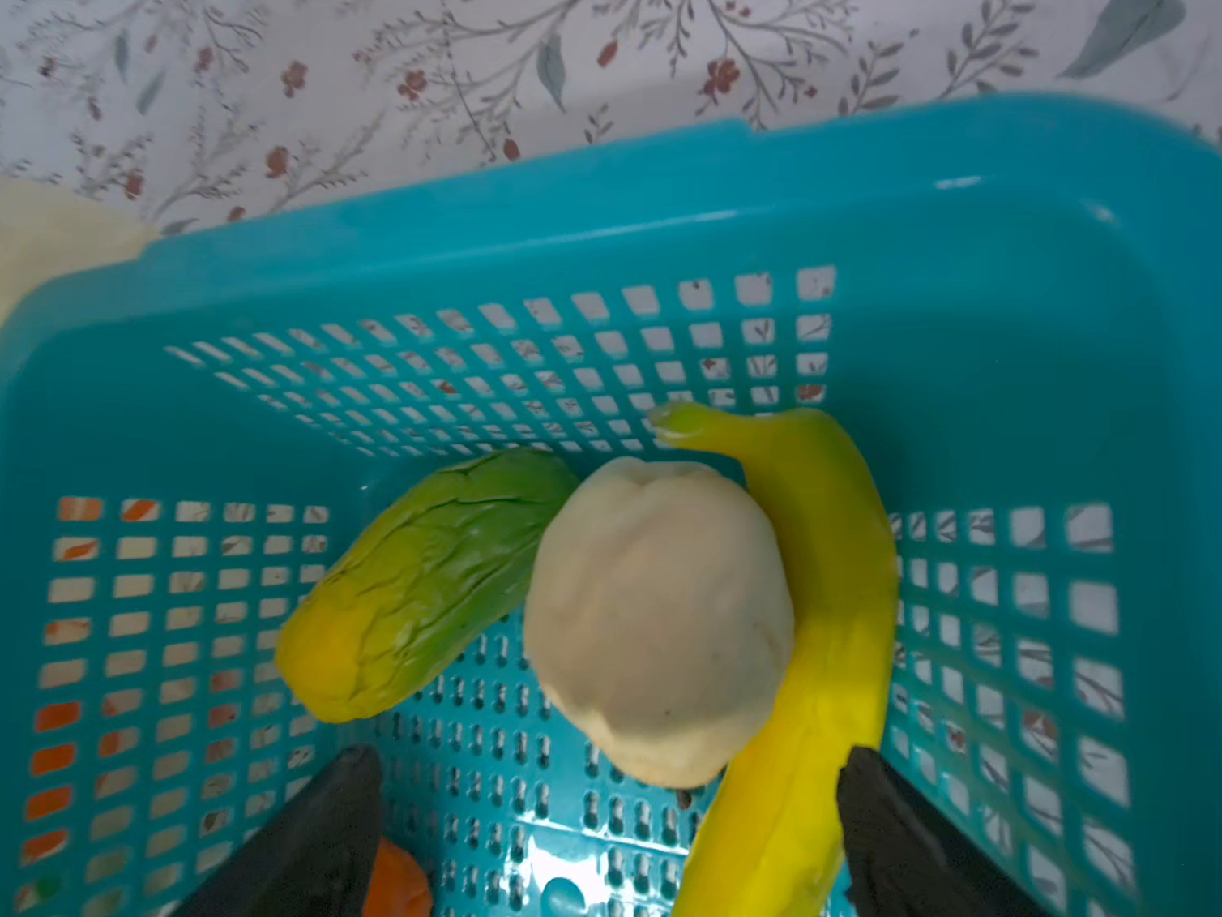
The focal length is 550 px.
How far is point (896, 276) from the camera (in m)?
0.090
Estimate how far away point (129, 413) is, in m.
0.156
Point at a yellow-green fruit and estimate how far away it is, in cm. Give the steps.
Pixel: (430, 574)
Edges: (294, 692), (563, 463)
Span in pixels = sqrt((563 - 294)^2 + (692 - 463)^2) = 353 px
Real span: about 11.1 cm
Distance from the camera = focal length * real span / span in pixels = 550 * 11.1 / 353 = 17.3 cm
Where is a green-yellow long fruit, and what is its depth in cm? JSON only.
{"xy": [765, 861], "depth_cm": 13.3}
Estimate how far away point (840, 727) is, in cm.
13.4
